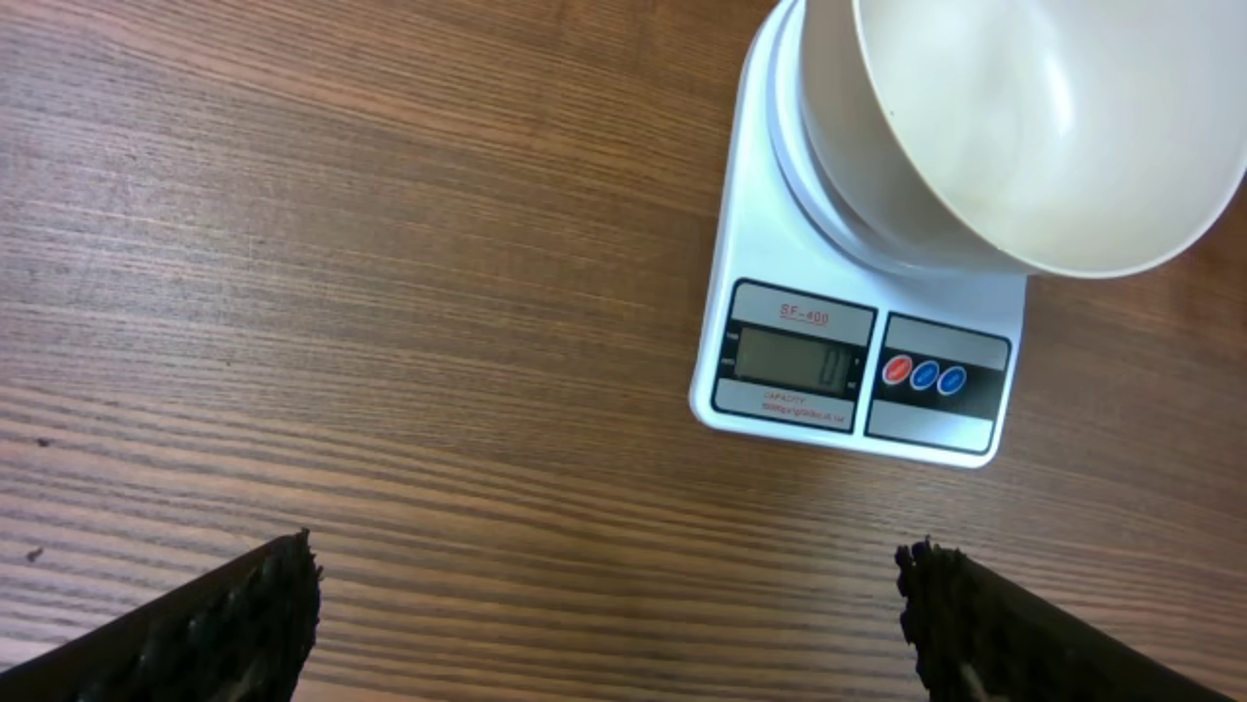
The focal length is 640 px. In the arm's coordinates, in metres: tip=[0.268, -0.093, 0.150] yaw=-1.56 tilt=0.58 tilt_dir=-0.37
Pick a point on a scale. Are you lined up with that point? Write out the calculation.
Scale: at (860, 351)
Spot straight below the gripper: (525, 466)
Gap right in the image ≈ 0.140 m
Gap up in the image ≈ 0.048 m
Image right, in the arm's axes = (cos(yaw), sin(yaw)) = (cos(-1.56), sin(-1.56)) = (0.011, -1.000)
Image up, in the arm's axes = (-sin(yaw), cos(yaw)) = (1.000, 0.011)
Move = gap right · image right + gap up · image up = 0.140 · (0.011, -1.000) + 0.048 · (1.000, 0.011) = (0.050, -0.139) m
New position = tip + move = (0.268, -0.093) + (0.050, -0.139) = (0.318, -0.232) m
Distance to move = √(0.050² + (-0.139)²) = 0.148 m
Lined up (within 0.02 m)? 0.148 ≥ 0.02, so no
